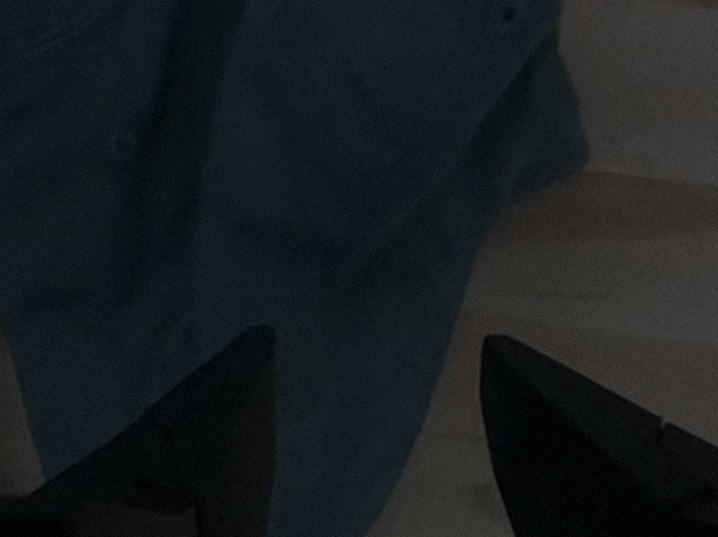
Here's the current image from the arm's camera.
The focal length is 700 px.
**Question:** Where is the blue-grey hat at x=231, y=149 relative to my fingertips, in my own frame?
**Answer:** left: 3.2 centimeters, then up: 2.0 centimeters, then forward: 6.4 centimeters

